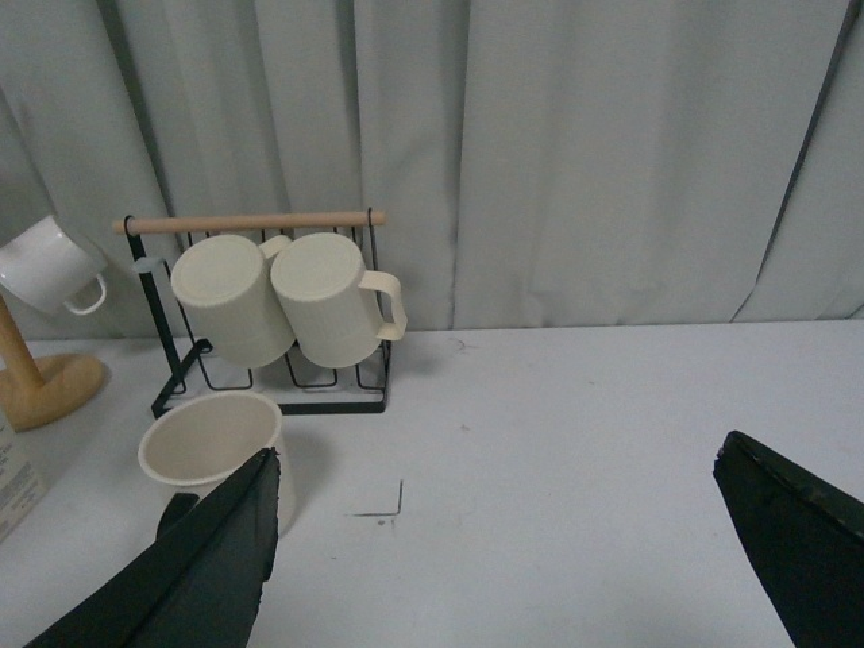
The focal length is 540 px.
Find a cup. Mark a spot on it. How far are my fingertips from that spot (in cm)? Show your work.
Where the fingertips would meet: pixel (474, 451), depth ≈ 10.0 cm
Cup: pixel (326, 286), depth ≈ 41.6 cm
Ahead = object depth - fingertip depth = 41.6 - 10.0 = 31.6 cm
Right of the fingertips ≈ -9.0 cm
Down from the fingertips ≈ -5.6 cm
Straight-line distance = √(ahead² + right² + down²) = √(31.6² + (-9.0)² + (-5.6)²) = 33.3 cm
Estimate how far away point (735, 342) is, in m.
0.608
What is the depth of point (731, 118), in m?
0.487
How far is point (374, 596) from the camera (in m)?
0.354
